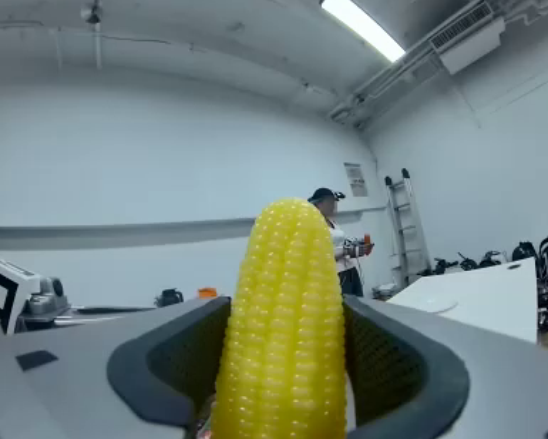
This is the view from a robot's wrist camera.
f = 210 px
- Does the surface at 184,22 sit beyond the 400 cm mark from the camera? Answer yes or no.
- No
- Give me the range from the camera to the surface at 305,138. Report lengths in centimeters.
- ~269.4 cm
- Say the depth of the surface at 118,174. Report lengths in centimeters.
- ~151.3 cm
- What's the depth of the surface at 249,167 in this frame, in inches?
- ~84.9 in
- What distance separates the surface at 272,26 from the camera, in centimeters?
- ~171.0 cm
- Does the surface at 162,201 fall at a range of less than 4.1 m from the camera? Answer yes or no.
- Yes
